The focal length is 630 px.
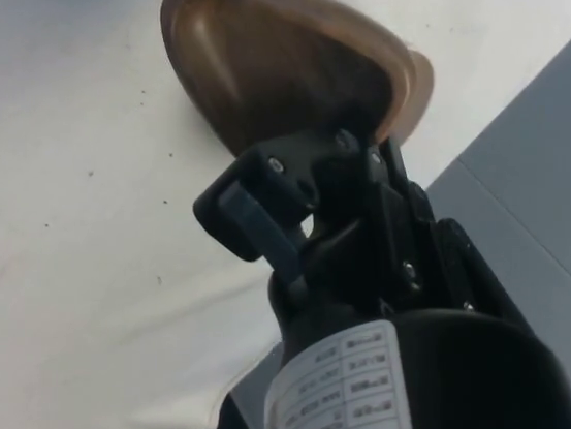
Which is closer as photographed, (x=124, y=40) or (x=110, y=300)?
(x=124, y=40)

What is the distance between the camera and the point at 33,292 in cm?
37.6

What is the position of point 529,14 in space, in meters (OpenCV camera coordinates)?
(0.173, -0.142, 0.458)

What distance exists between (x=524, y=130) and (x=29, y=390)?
25.11 inches

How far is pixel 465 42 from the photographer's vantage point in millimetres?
438

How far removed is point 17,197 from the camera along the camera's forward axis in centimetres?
32.1

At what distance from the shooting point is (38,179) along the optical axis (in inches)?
12.62

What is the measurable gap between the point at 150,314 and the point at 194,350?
0.09m

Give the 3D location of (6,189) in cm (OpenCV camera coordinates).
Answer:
(-13.9, -1.2, 31.4)

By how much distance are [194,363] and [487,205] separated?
1.540 feet

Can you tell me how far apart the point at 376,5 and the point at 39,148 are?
201mm

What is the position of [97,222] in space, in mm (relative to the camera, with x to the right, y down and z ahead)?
(-109, 5, 365)

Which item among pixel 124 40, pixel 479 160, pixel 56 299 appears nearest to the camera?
pixel 124 40

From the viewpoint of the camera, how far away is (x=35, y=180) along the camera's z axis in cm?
31.9

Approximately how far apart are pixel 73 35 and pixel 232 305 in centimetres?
29.3

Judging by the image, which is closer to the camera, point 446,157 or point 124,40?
point 124,40

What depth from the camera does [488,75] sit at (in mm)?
486

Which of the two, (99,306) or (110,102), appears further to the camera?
(99,306)

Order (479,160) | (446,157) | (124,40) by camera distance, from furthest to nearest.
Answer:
(479,160) > (446,157) > (124,40)

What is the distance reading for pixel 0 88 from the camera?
0.28 m

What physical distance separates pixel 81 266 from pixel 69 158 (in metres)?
0.09

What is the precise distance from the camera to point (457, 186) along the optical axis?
845 mm

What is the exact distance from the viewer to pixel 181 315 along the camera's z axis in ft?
1.60
